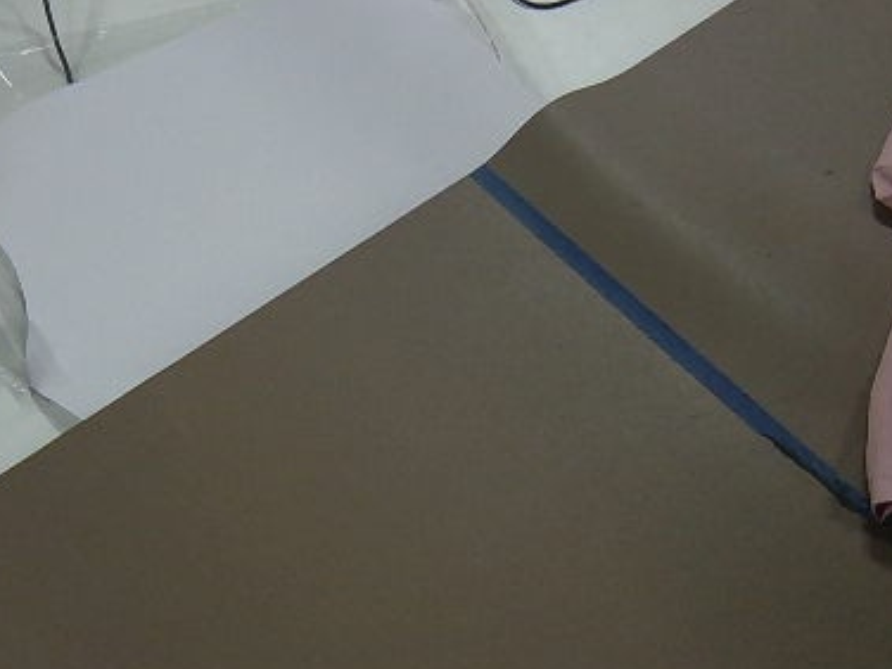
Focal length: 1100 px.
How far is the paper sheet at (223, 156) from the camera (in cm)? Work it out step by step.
Physical size ≈ 34.0 cm
Opposite edges: (22, 283), (460, 7)
Size in the image = √((460 − 22)² + (283 − 7)²) = 518 px
Depth = focal length × physical size / size in the image = 1100 × 34.0 / 518 = 72.2 cm
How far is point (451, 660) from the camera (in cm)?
42.1
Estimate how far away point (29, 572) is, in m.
0.46
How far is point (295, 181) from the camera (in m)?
0.69
